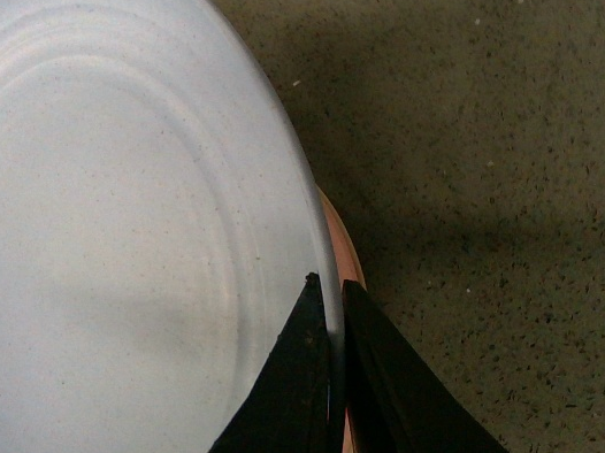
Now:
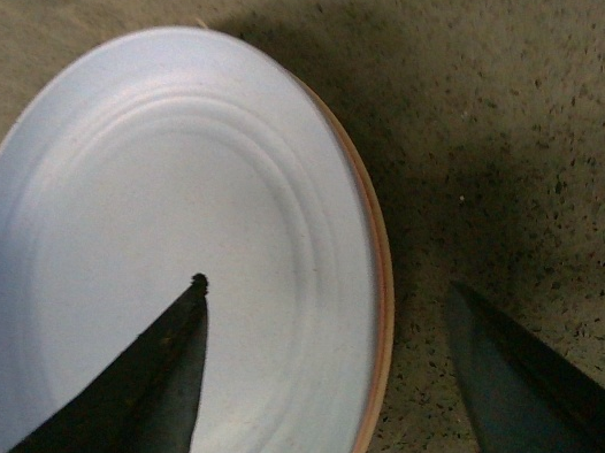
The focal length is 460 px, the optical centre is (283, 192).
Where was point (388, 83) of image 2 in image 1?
[379, 184]
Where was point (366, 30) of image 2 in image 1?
[364, 139]
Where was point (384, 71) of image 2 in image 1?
[376, 174]
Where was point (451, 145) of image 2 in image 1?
[424, 240]
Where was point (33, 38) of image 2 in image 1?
hidden
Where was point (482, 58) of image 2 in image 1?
[452, 175]
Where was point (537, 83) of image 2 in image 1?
[490, 201]
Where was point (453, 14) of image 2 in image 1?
[432, 137]
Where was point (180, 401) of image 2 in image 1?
on the gripper
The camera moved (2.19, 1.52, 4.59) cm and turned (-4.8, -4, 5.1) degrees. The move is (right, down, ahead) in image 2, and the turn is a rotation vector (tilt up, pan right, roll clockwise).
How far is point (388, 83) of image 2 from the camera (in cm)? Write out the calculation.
Match in image 1: (379, 184)
Lens distortion: small
Without the rotation = (379, 184) rotated by (4.8, 4, -5.1) degrees = (411, 135)
Disparity in y = 135 - 83 = 52 px
Pixels from centre = 135 - 192 = -57 px
Depth = (focal length * move down - pixels from centre * move ahead) / disparity = (460 * 1.52 - (-57) * 4.59) / 52 = (699.2 - (-261.63)) / 52 = 960.83 / 52 = 18.5 cm
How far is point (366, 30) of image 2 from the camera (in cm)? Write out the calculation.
Match in image 1: (364, 139)
Lens distortion: small
Without the rotation = (364, 139) rotated by (4.8, 4, -5.1) degrees = (392, 90)
Disparity in y = 90 - 30 = 60 px
Pixels from centre = 90 - 192 = -102 px
Depth = (focal length * move down - pixels from centre * move ahead) / disparity = (460 * 1.52 - (-102) * 4.59) / 60 = (699.2 - (-468.18)) / 60 = 1167.38 / 60 = 19.5 cm
